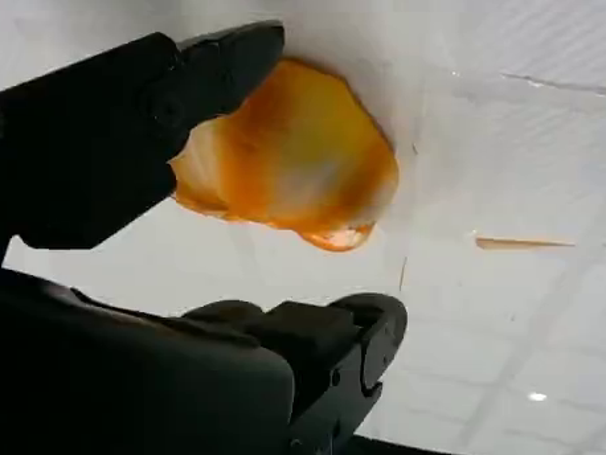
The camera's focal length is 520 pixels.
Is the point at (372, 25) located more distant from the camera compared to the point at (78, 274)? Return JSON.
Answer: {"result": false}
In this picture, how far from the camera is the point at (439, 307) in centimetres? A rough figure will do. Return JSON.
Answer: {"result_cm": 30}
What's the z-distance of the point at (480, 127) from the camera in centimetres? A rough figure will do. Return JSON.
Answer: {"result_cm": 20}
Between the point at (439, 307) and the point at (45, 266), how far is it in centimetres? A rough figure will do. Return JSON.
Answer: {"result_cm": 30}
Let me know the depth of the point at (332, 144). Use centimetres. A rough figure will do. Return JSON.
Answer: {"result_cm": 19}
